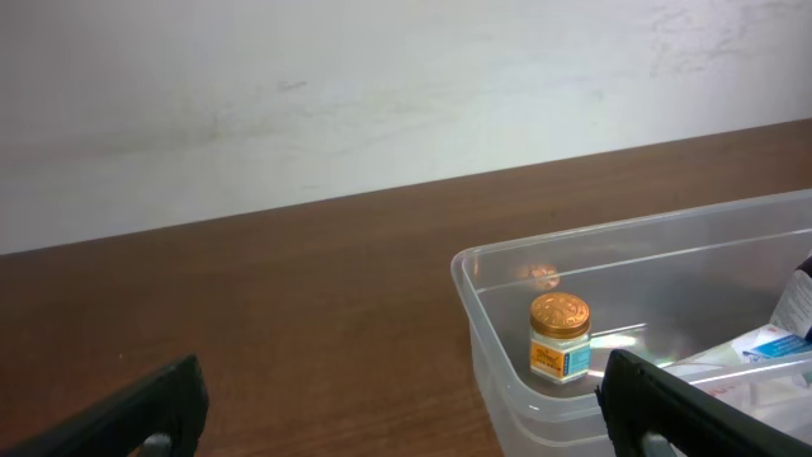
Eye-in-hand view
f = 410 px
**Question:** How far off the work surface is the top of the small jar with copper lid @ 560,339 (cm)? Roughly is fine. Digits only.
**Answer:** 6

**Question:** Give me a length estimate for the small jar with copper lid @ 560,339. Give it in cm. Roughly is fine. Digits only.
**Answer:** 6

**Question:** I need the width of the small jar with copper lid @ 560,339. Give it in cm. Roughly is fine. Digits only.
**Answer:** 4

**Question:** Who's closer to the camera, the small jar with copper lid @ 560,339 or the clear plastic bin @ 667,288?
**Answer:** small jar with copper lid

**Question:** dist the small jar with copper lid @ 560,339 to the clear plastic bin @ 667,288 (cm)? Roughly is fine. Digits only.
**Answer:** 12

